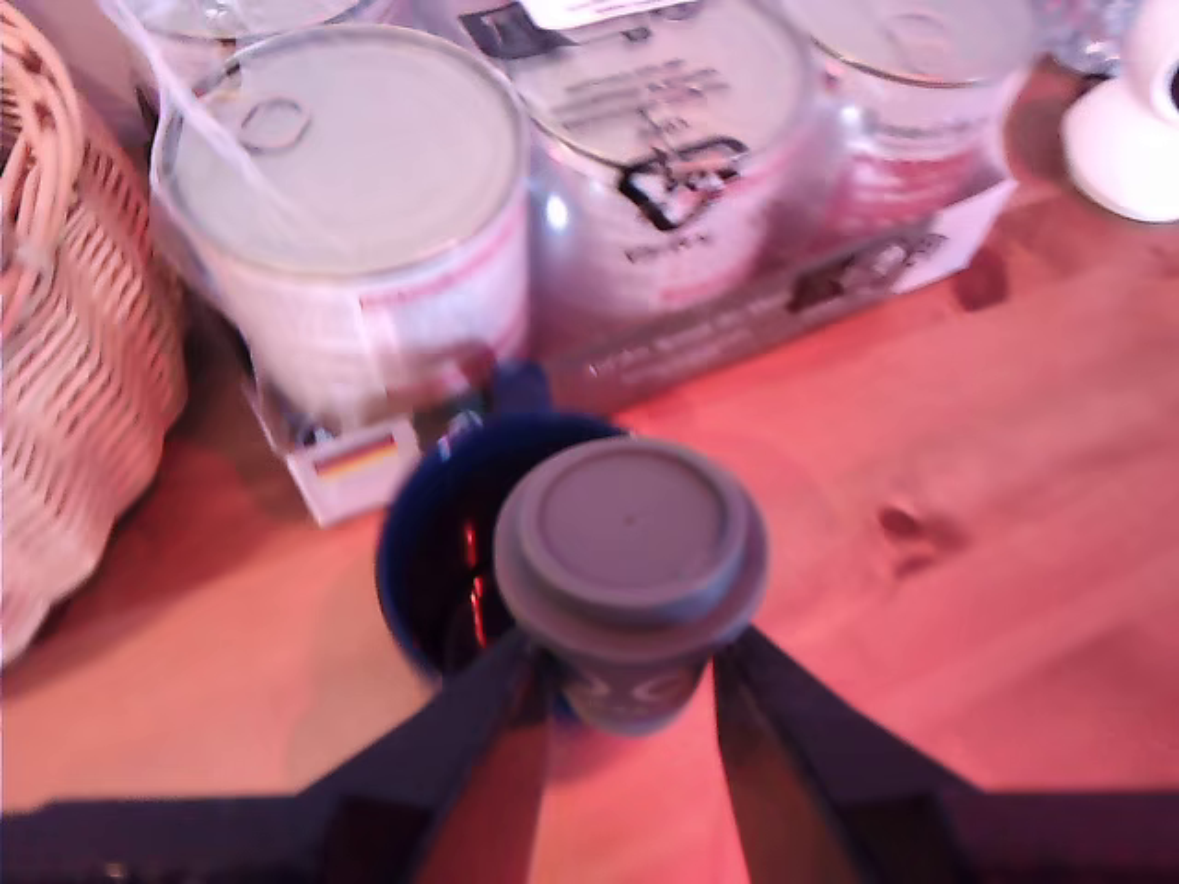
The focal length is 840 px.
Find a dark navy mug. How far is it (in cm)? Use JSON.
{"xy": [444, 555], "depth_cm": 25.0}
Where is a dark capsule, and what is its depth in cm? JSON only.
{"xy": [630, 535], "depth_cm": 10.7}
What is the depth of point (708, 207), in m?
0.256
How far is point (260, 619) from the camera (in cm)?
28.6
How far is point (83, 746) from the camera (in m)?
0.263
